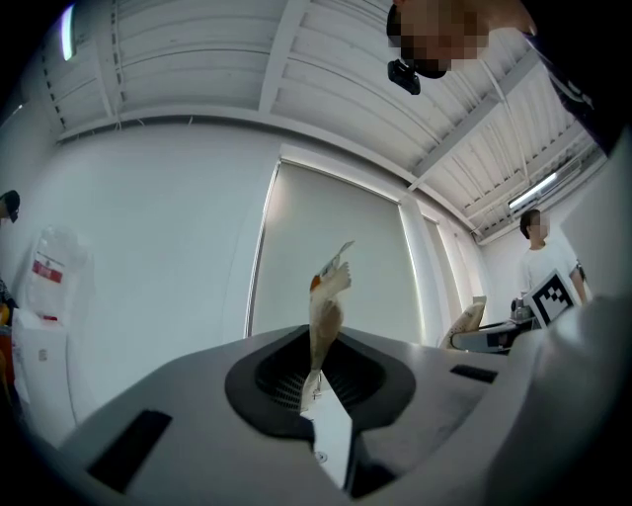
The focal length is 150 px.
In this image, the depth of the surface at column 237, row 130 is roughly 1.13 m.
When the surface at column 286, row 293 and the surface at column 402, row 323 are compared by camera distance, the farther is the surface at column 402, row 323.
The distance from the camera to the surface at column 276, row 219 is 1.08 m.
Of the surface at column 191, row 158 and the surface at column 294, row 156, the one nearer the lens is the surface at column 191, row 158.
